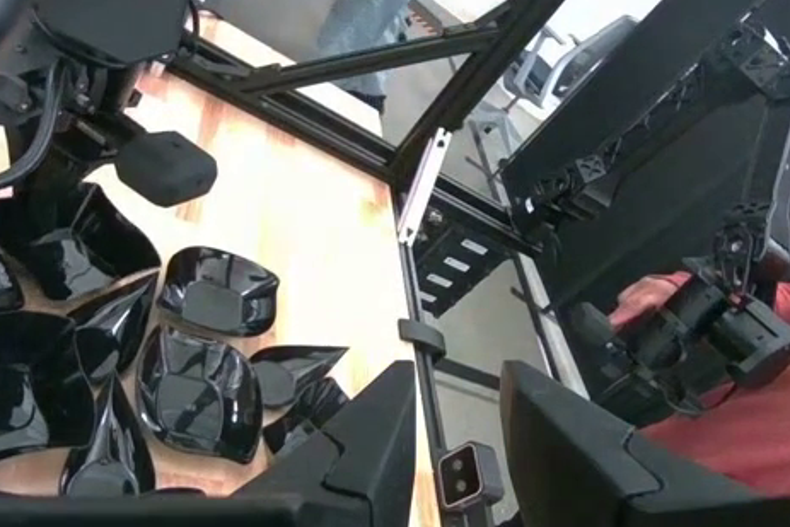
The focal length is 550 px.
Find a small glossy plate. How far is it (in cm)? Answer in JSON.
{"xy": [220, 289], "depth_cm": 43.1}
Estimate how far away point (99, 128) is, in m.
0.316
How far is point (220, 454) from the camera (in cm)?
35.4
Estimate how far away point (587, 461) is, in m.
0.067
